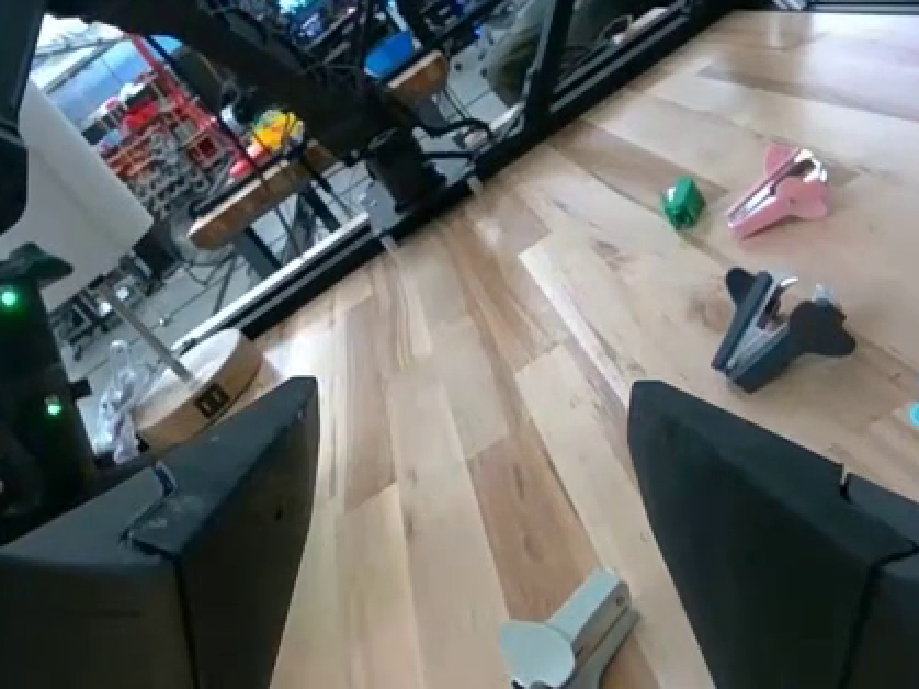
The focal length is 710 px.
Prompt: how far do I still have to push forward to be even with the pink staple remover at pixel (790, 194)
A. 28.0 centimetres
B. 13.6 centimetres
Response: A

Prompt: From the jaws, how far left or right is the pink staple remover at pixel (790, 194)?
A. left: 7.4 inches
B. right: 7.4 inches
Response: B

